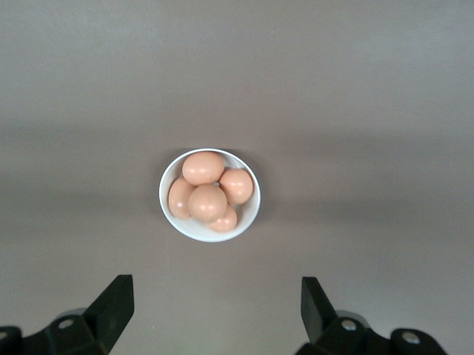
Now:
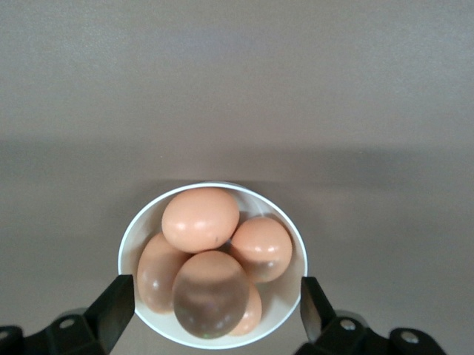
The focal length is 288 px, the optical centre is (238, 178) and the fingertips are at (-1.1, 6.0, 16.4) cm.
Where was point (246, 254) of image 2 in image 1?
[227, 187]
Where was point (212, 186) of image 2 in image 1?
[209, 150]
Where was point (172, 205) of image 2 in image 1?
[188, 160]
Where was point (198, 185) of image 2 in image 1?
[202, 149]
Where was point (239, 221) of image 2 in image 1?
[224, 170]
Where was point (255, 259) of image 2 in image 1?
[231, 189]
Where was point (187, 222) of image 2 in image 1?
[195, 169]
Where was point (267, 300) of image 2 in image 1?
[240, 215]
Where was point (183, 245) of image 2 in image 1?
[193, 181]
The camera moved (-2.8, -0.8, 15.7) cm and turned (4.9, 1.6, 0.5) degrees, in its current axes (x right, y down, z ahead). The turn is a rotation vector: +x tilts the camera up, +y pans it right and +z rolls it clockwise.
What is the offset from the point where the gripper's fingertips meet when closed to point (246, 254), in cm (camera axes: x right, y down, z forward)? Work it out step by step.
Same point in image 1: (227, 187)
Lens distortion: small
Without the rotation = (227, 187) rotated by (-4.9, -1.6, -0.5) degrees = (219, 212)
Parallax in y = 212 - 254 = -42 px
Pixels from centre = 212 - 178 = 34 px
Depth = (focal length · move down - pixels from centre · move ahead) / parallax = (288 · (-0.8) - 34 · 15.7) / (-42) = (-230.4 - 533.8) / (-42) = -764.2 / (-42) = 18.2 cm
Right of the camera = (x - centre x) · depth / focal length = (246 - 238) · 18.2 / 288 = 0.5 cm
Down from the camera = (y - centre y) · depth / focal length = (254 - 178) · 18.2 / 288 = 4.8 cm
Offset = (right, down, depth) - fingertips = (0.5, 4.8, 18.2) - (-1.1, 6.0, 16.4) = (1.6, -1.2, 1.8) cm
Is that point where the fingertips would close? no
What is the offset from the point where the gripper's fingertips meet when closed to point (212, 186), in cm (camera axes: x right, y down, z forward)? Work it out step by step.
Same point in image 1: (209, 150)
Lens distortion: small, but the parallax is too slight for a reliable depth
Depth by eye ≈ 18.3 cm
Right of the camera = (x - centre x) · depth / focal length = (212 - 238) · 18.3 / 288 = -1.7 cm
Down from the camera = (y - centre y) · depth / focal length = (186 - 178) · 18.3 / 288 = 0.5 cm
Offset = (right, down, depth) - fingertips = (-1.7, 0.5, 18.3) - (-1.1, 6.0, 16.4) = (-0.6, -5.5, 1.9) cm
Is that point where the fingertips would close? no
